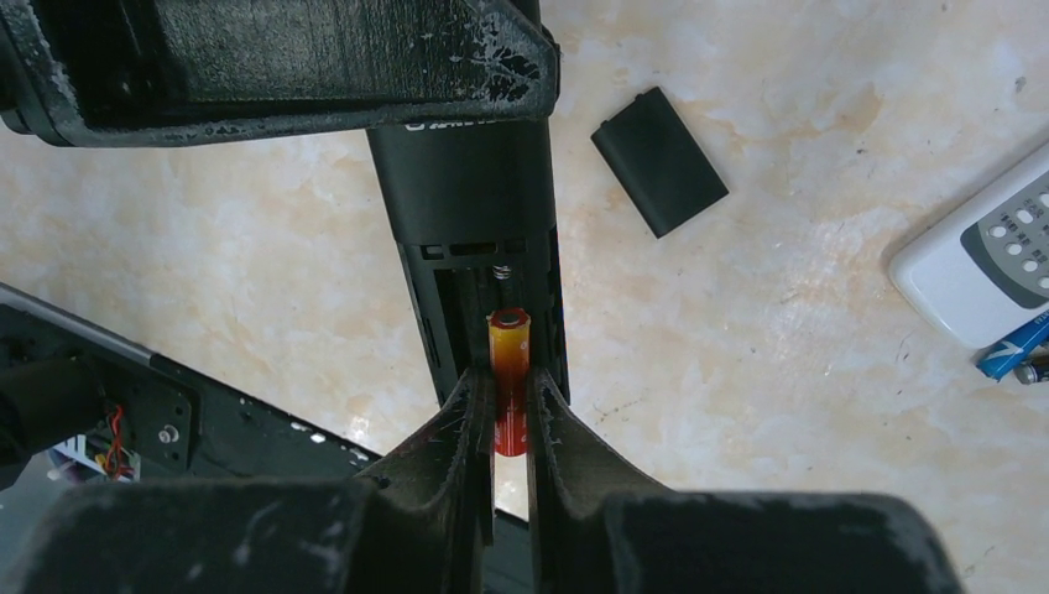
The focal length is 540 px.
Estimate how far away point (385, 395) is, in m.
0.344
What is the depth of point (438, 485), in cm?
7.0
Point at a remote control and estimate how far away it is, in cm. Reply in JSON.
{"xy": [970, 271], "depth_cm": 22.4}
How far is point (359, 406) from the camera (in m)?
0.351
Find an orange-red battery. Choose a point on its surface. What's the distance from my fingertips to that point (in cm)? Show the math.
Where the fingertips would meet: at (510, 374), depth ≈ 14.9 cm
Orange-red battery: at (507, 322), depth ≈ 13.3 cm
Ahead = object depth - fingertip depth = 13.3 - 14.9 = -1.6 cm
Right of the fingertips ≈ 0.0 cm
Down from the fingertips ≈ -1.5 cm
Total distance = sqrt(ahead^2 + right^2 + down^2) = sqrt((-1.6)^2 + 0.0^2 + (-1.5)^2) = 2.2 cm
